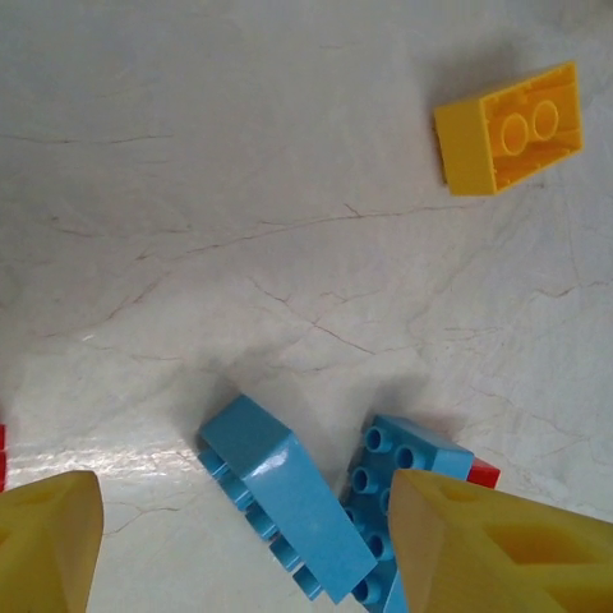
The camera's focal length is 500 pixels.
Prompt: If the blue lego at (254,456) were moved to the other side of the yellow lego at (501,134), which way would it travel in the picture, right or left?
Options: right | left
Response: right

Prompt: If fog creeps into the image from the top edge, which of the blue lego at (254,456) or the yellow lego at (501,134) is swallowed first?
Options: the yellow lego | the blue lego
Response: the yellow lego

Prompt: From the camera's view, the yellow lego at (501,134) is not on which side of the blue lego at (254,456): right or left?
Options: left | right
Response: left

